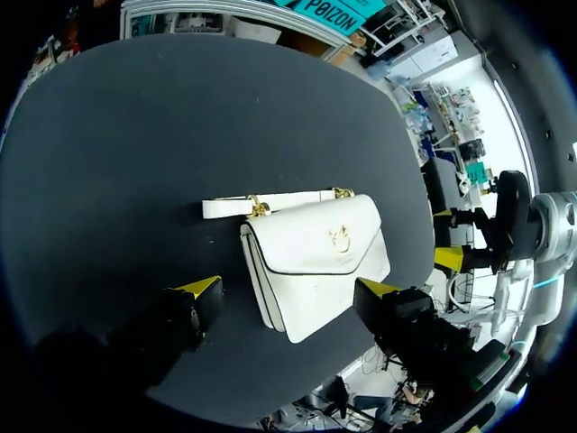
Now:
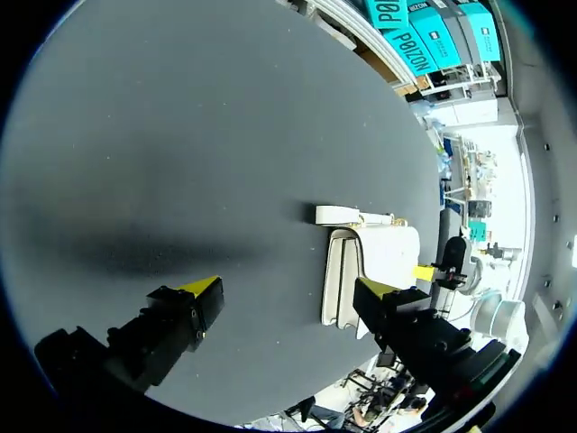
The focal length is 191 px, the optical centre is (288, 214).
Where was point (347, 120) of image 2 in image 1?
[233, 105]
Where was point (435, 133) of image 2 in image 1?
[404, 90]
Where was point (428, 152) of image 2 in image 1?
[379, 103]
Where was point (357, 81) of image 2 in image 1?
[247, 63]
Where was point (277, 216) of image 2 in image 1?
[165, 223]
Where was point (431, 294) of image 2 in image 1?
hidden
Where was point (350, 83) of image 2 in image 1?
[236, 69]
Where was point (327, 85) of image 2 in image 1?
[204, 83]
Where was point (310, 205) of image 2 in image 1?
[198, 202]
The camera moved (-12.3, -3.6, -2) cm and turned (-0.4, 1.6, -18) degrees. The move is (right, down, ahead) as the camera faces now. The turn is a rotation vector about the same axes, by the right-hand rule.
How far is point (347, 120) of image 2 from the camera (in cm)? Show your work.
In image 1: (233, 105)
Lens distortion: too large to triangulate
Estimated depth ≈ 25.5 cm
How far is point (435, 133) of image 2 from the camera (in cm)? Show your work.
In image 1: (404, 90)
Lens distortion: too large to triangulate
Estimated depth ≈ 297.8 cm
